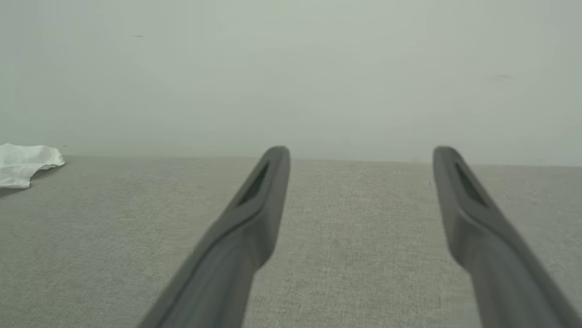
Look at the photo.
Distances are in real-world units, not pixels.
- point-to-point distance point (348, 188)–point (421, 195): 82 millimetres
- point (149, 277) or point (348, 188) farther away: point (348, 188)
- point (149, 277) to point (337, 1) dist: 471 millimetres
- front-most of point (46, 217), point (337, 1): point (46, 217)
